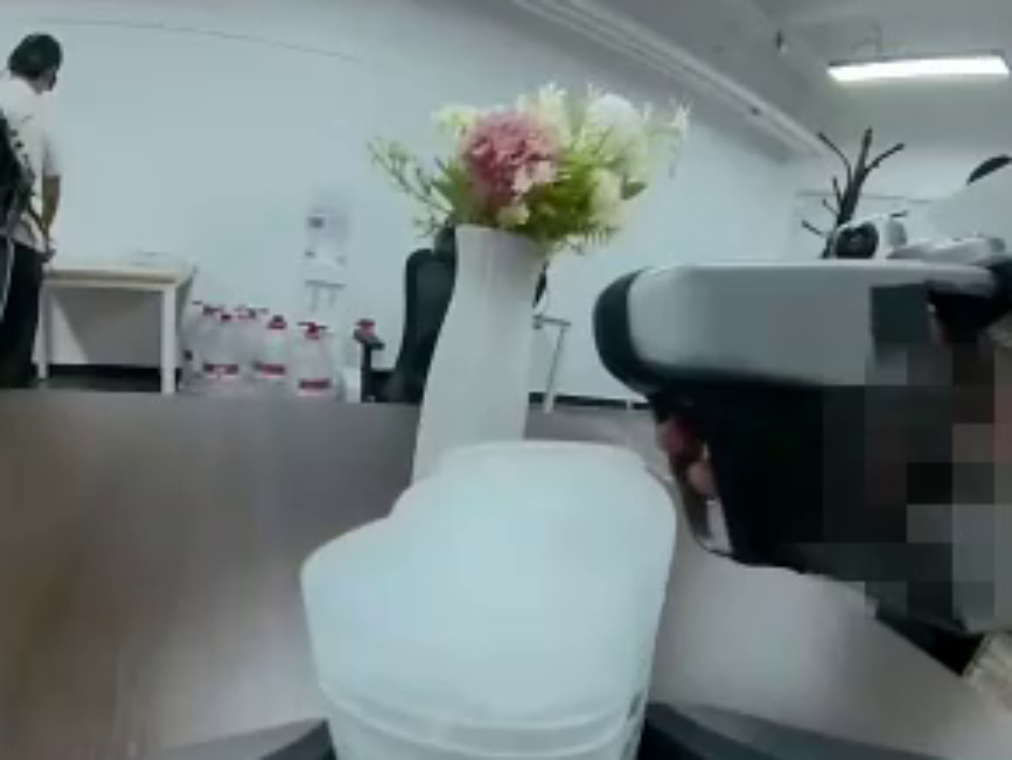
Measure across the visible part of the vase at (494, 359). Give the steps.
Physical size ≈ 6.9 cm
Edge pixels: (438, 350), (528, 365)
Size in pixels = √((528 − 438)² + (365 − 350)²) = 91 px
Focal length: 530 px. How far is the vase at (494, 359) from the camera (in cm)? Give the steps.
Depth = focal length × physical size / size in pixels = 530 × 6.9 / 91 = 40.2 cm
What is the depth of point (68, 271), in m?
1.789
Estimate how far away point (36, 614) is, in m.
0.237
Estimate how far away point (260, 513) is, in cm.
39.2
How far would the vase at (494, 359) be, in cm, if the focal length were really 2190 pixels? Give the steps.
Depth = focal length × physical size / size in pixels = 2190 × 6.9 / 91 = 166.1 cm
